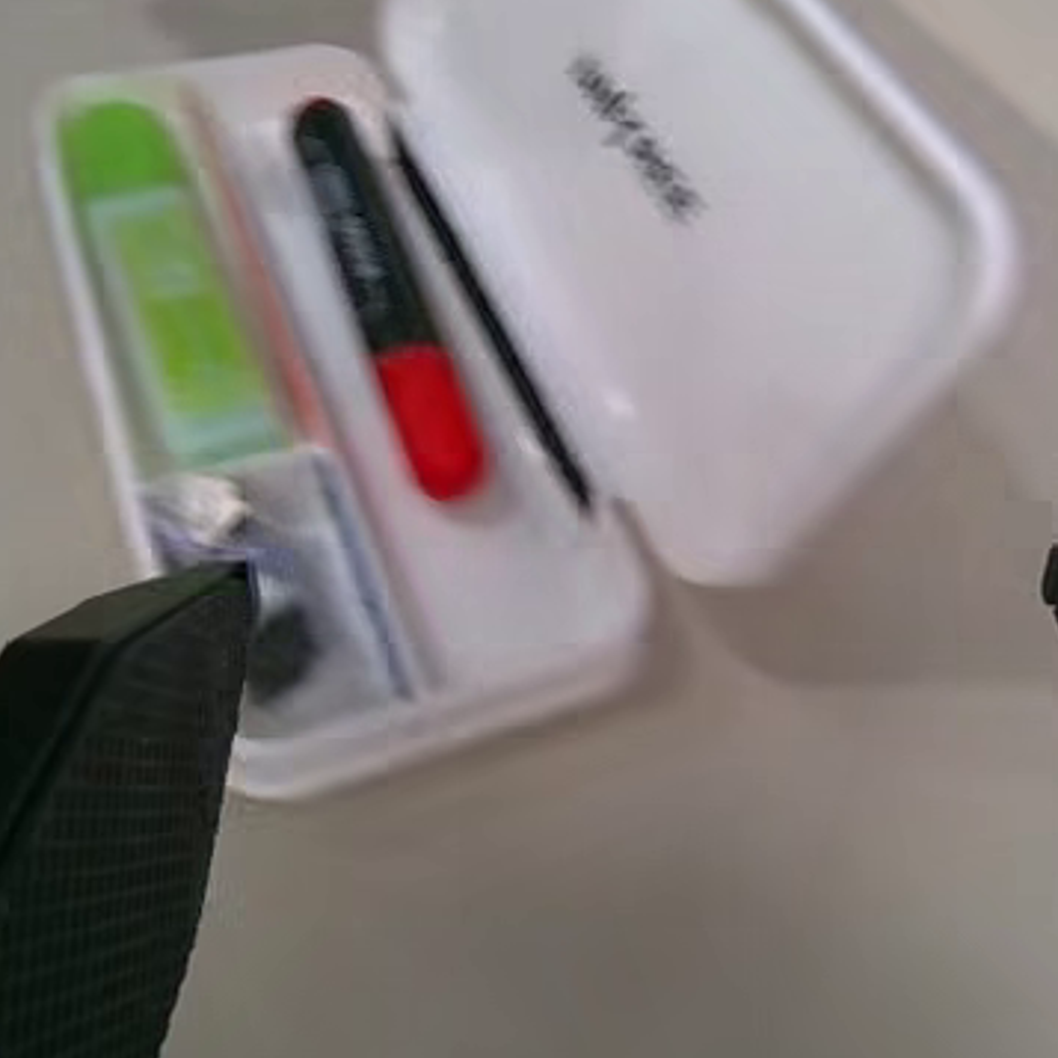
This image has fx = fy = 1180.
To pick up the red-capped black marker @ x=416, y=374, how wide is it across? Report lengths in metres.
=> 0.016m
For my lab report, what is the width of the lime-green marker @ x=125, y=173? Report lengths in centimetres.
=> 2.5cm
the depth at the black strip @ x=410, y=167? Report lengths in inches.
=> 11.7in
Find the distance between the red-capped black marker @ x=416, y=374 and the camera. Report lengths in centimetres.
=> 24.8cm
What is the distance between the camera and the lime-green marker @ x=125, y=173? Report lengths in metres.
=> 0.272m
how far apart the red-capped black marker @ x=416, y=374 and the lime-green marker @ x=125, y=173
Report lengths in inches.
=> 3.5in
